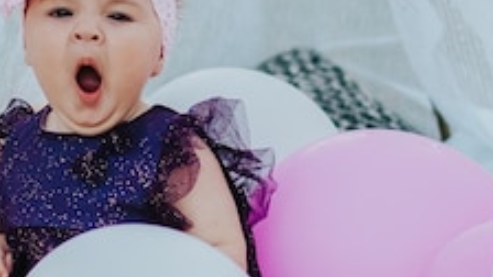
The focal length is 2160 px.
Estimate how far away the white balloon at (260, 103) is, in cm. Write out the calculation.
Endpoints: (152, 98), (338, 131)
Actual size ~ 29.7 cm
Apparent size = sqrt((338 - 152)**2 + (131 - 98)**2) = 189 px
Distance from the camera = focal length * actual size / apparent size = 2160 * 29.7 / 189 = 339.4 cm
